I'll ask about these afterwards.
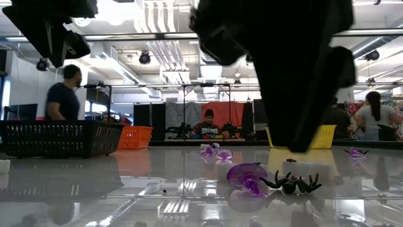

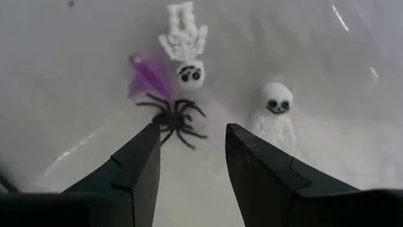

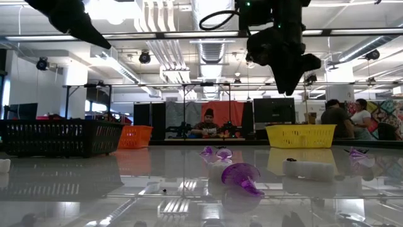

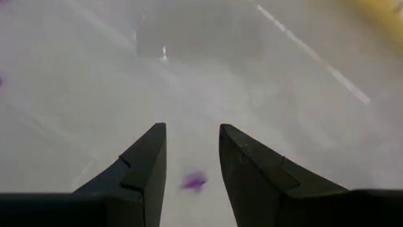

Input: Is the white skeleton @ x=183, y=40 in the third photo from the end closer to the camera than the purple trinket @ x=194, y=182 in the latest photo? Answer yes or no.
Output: Yes
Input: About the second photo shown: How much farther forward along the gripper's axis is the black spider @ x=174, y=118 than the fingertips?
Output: 2.0 cm
